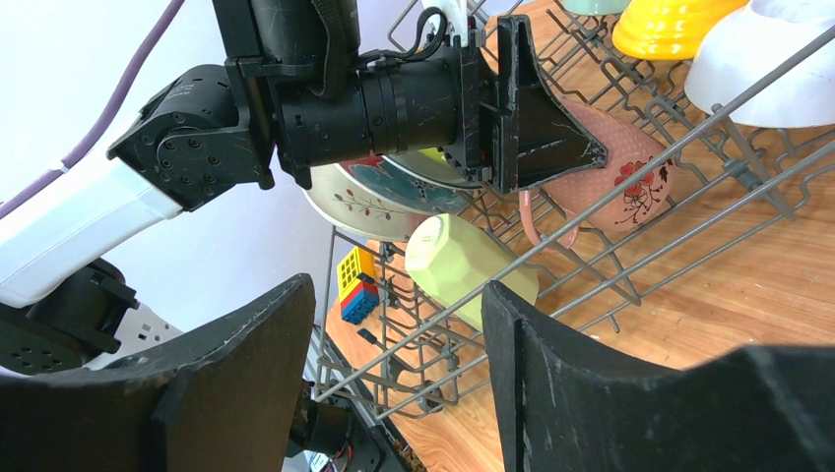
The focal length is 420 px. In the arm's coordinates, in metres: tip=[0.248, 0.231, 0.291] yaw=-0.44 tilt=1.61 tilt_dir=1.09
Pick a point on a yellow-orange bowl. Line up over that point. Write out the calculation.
Yellow-orange bowl: pixel (670, 24)
Spot straight below the gripper: (706, 448)
Offset right in the picture ≈ 0.137 m (as if seen from straight overhead; perspective puts the point's pixel left of the landing spot)
Offset up in the picture ≈ 0.275 m
Picture right, in the arm's axes = (cos(yaw), sin(yaw)) = (cos(-0.44), sin(-0.44)) = (0.905, -0.426)
Picture up, in the arm's axes = (-sin(yaw), cos(yaw)) = (0.426, 0.905)
Move = offset right × picture right + offset up × picture up = 0.137 × (0.905, -0.426) + 0.275 × (0.426, 0.905) = (0.241, 0.191) m
New position = tip + move = (0.248, 0.231) + (0.241, 0.191) = (0.489, 0.422) m
Length of the move = √(0.241² + 0.191²) = 0.308 m
Lined up to begin with (within 0.02 m)? 0.308 ≥ 0.02, so no
